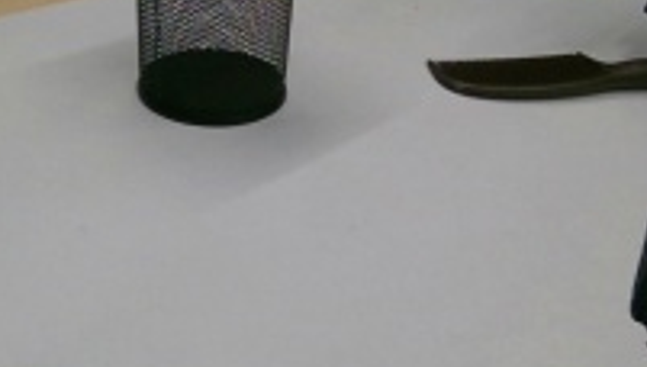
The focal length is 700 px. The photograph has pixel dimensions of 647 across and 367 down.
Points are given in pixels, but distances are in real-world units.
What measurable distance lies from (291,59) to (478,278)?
207 millimetres

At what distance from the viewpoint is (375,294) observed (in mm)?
270

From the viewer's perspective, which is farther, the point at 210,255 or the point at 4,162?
the point at 4,162

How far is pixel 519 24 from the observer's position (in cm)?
53.1

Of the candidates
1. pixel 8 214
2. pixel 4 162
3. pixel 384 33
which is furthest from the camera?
pixel 384 33

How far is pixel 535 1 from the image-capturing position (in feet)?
1.890

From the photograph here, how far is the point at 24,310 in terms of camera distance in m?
0.240

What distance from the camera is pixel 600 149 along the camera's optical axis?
0.386 m

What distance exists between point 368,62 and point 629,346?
0.241 m

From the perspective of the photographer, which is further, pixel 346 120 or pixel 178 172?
pixel 346 120

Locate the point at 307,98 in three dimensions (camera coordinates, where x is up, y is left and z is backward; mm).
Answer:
(49, 10, -399)

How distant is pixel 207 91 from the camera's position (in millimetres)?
349

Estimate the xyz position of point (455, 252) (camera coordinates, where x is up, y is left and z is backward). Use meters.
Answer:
(-0.029, -0.054, -0.297)

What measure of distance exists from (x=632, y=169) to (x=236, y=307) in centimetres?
22.9

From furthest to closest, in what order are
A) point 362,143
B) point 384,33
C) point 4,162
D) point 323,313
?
point 384,33
point 362,143
point 4,162
point 323,313

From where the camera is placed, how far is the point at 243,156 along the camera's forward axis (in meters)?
0.340

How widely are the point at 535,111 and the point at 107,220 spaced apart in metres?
0.253

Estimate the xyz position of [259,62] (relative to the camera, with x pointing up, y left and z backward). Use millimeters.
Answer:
(61, 33, -351)

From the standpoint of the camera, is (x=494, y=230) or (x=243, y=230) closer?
(x=243, y=230)

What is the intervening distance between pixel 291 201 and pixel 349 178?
0.035 m

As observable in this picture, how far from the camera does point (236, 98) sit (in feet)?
1.168

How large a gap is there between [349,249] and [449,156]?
98 millimetres

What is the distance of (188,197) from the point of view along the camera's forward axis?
307 millimetres
